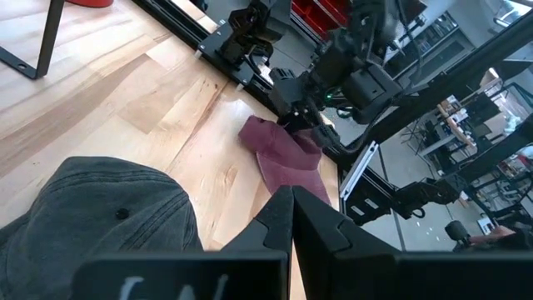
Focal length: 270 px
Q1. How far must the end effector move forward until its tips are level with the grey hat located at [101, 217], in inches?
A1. 3.2

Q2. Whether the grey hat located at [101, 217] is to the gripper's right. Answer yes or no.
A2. no

